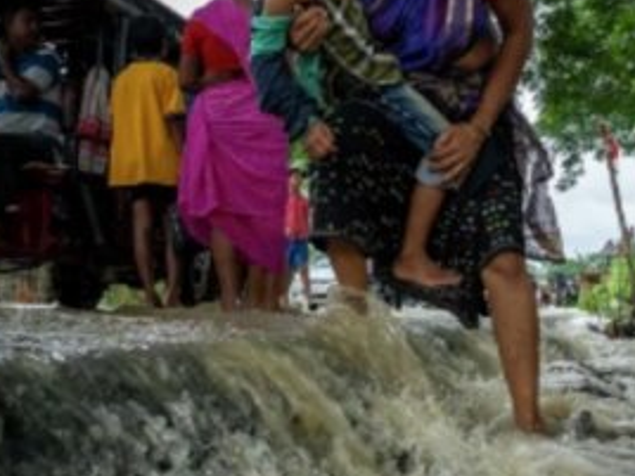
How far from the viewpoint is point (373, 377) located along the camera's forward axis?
3.50 metres

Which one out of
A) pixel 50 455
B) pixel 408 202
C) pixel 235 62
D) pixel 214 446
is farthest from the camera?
pixel 235 62

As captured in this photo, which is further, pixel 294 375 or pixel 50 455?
pixel 294 375

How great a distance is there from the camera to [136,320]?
415cm

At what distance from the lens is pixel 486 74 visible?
9.21ft

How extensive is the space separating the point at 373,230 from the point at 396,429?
68 centimetres

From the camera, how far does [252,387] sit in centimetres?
271

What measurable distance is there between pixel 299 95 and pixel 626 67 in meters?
8.02

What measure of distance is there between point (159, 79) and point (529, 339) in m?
3.35

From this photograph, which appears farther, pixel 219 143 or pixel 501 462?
pixel 219 143

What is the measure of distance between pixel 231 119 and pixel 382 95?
2152 mm

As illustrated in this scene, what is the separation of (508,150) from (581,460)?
2.93 feet

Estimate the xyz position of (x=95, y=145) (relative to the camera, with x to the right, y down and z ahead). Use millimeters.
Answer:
(-1319, -559, 6206)

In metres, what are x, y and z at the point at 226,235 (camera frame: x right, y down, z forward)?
(-0.43, -0.01, 4.95)

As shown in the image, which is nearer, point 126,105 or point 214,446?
point 214,446

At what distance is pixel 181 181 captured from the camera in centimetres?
502

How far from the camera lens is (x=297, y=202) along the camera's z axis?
13169 mm

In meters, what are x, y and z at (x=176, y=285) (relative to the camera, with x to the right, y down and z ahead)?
(-0.85, 0.29, 6.32)

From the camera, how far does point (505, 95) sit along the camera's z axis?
2.74 m

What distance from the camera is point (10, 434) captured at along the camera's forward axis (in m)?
1.94

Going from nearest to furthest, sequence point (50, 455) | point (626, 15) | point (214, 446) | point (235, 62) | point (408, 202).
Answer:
point (50, 455) → point (214, 446) → point (408, 202) → point (235, 62) → point (626, 15)

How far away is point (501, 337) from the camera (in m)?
2.86

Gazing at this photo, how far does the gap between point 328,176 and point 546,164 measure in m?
0.68
